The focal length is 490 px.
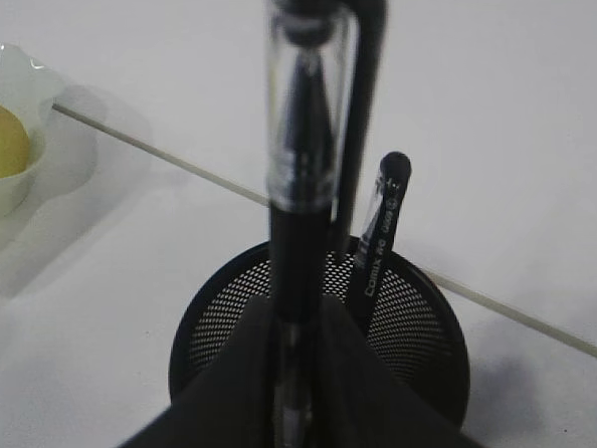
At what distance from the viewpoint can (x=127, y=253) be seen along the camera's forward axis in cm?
29.5

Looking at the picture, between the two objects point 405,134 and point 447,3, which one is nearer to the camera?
point 405,134

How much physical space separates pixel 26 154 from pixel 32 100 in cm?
6.2

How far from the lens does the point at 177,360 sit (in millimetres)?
143

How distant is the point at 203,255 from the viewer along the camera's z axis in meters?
0.288

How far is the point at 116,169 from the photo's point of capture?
342 millimetres

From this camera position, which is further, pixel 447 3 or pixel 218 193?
pixel 447 3

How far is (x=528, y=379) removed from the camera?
22.8cm

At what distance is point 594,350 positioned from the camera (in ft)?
0.767

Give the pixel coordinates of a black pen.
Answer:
(308, 137)

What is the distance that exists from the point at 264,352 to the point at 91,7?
1.684ft

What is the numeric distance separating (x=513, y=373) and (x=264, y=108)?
24.0 cm

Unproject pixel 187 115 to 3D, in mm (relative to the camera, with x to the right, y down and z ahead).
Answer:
(-84, -83, 372)

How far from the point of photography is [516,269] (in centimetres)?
26.3

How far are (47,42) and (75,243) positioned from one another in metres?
0.259

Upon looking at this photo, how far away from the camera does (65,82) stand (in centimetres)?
41.5

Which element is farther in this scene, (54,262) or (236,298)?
(54,262)

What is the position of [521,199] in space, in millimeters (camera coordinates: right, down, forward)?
(130, -15, 291)
